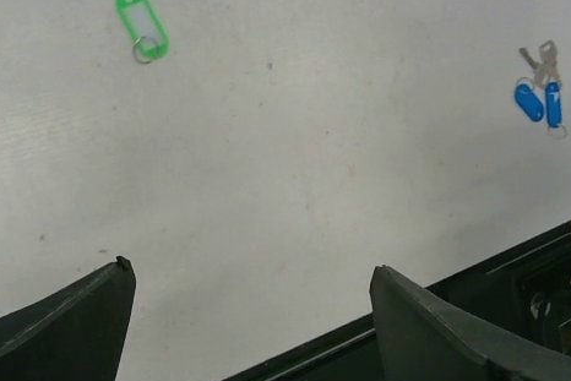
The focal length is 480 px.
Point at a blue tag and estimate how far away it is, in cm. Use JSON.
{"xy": [526, 97], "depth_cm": 48.9}
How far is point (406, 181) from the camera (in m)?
0.430
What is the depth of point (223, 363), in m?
0.364
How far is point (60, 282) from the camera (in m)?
0.314
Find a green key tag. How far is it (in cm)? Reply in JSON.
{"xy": [136, 11], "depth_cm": 32.7}
